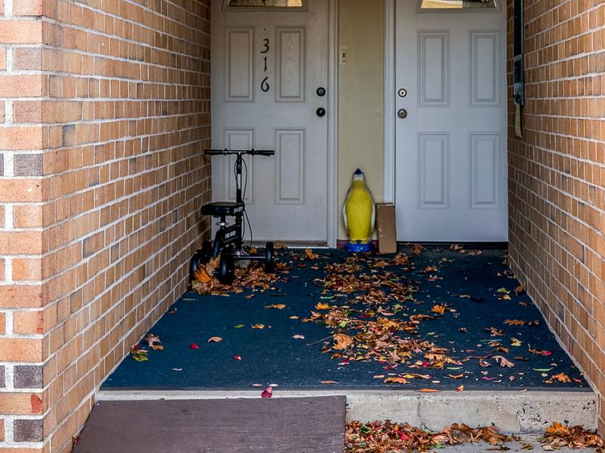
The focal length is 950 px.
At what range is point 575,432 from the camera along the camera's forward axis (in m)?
3.31

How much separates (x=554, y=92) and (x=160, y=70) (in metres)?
1.79

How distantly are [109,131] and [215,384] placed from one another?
99 cm

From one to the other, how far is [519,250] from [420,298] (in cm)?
74

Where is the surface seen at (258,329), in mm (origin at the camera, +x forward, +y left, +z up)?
(4246, 192, -442)

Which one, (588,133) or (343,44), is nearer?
(588,133)

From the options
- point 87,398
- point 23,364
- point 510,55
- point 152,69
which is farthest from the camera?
point 510,55

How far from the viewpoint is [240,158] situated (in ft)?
19.5

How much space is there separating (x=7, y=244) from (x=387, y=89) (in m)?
3.95

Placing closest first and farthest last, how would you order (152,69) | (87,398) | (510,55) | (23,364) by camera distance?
1. (23,364)
2. (87,398)
3. (152,69)
4. (510,55)

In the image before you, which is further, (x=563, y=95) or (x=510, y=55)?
(x=510, y=55)

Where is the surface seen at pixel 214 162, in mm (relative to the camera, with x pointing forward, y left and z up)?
(6414, 591, 440)

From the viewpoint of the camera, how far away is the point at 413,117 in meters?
6.37

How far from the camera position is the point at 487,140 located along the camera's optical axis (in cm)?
635

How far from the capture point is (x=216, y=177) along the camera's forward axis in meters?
6.48

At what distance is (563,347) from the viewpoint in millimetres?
3856

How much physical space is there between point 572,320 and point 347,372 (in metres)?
0.90

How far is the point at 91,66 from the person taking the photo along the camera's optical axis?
3.21 metres

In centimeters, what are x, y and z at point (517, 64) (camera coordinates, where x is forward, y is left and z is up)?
(529, -122, 92)

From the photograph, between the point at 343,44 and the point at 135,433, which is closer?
the point at 135,433

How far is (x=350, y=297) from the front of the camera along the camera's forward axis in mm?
4878

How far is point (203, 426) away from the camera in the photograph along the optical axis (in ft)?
10.8

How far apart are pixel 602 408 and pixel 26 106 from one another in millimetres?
2104
